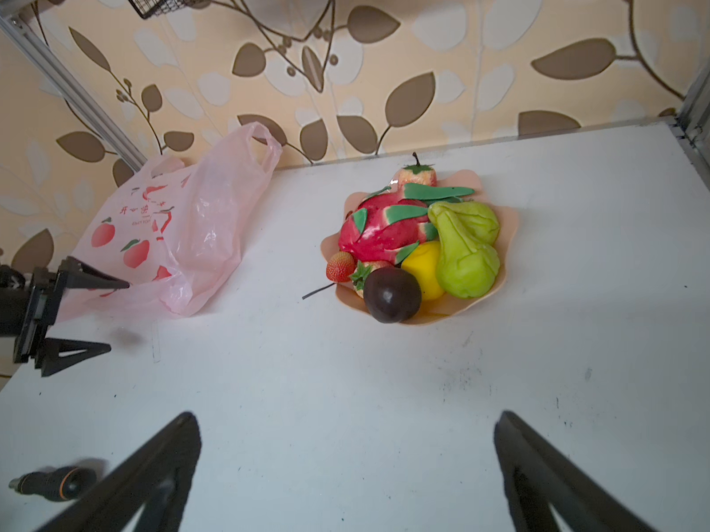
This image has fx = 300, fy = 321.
Range to the spot at <492, 468> in cm? Use a full sentence.
Answer:
The camera depth at the spot at <492, 468> is 28.8 cm.
For this image, determine the depth of the spot at <345, 492>. Report lengths in cm. Use a full sentence.
Answer:
The spot at <345, 492> lies at roughly 30.9 cm from the camera.
What distance is there between the spot at <345, 492> and the spot at <372, 279> in cm? Use a full sentence.
Answer:
The distance separating the spot at <345, 492> and the spot at <372, 279> is roughly 20.6 cm.
